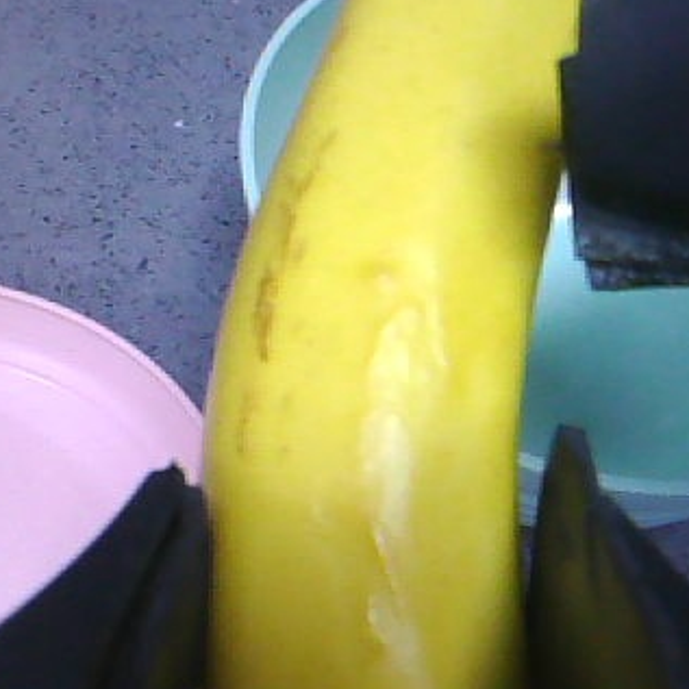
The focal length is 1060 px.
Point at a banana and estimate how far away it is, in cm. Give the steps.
Position in the image: (372, 390)
Edge pixels: (218, 348), (524, 374)
Apparent size = √((524 − 218)² + (374 − 348)²) = 307 px
Actual size ≈ 3.4 cm
Distance = focal length × actual size ÷ apparent size = 1060 × 3.4 ÷ 307 = 11.7 cm
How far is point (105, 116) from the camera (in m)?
0.406
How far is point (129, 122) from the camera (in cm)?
40.6
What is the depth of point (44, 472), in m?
0.313
